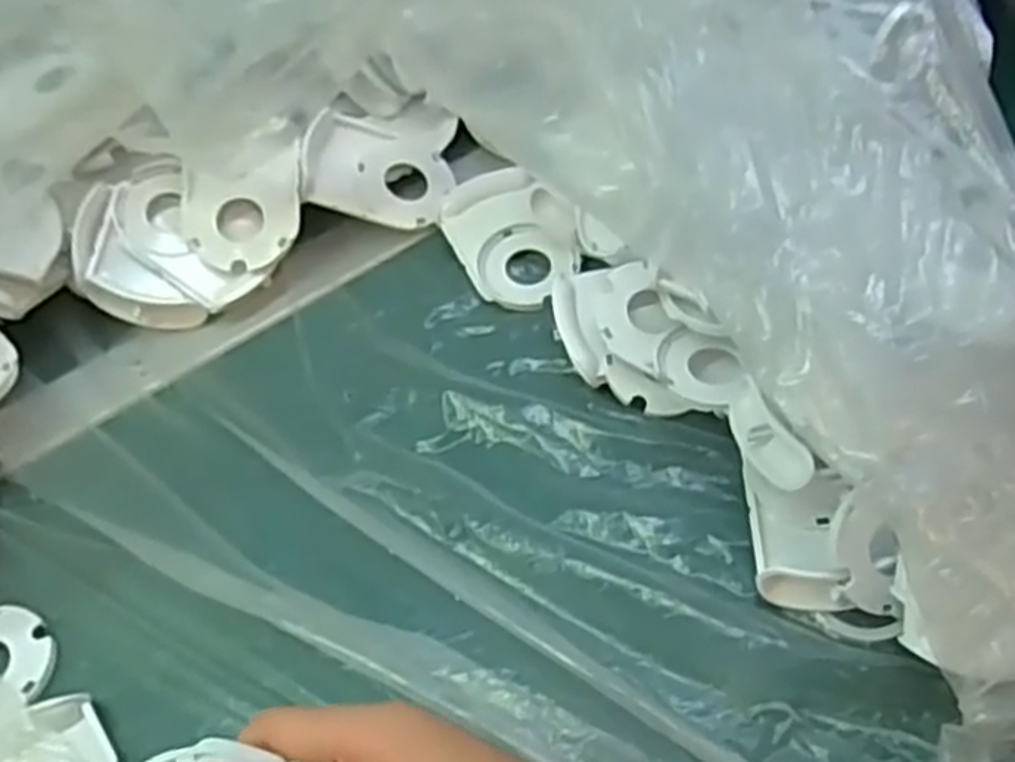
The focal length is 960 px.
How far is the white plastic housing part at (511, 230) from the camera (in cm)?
48.9
